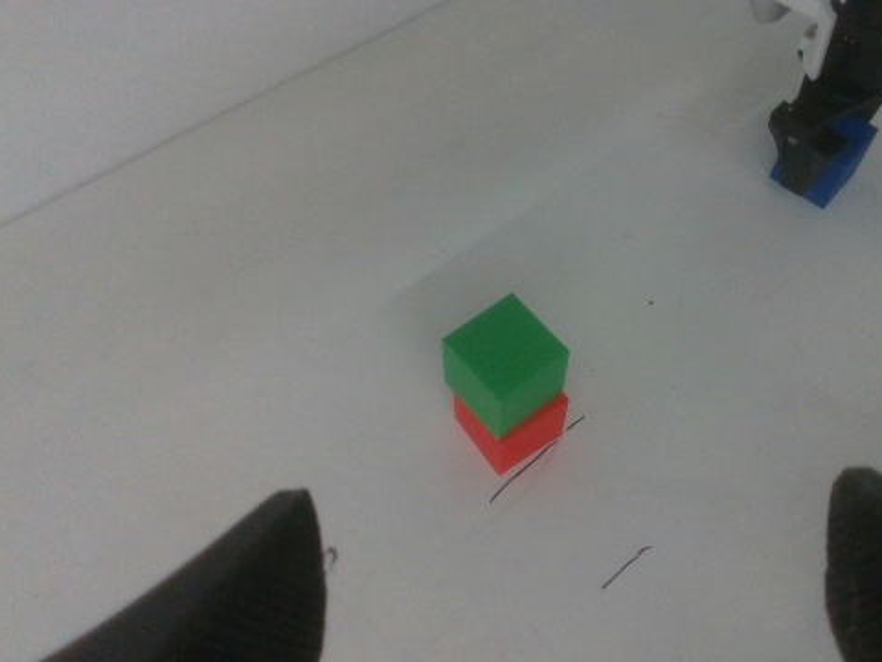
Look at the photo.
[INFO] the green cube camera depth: 42.6 centimeters
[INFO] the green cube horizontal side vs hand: left
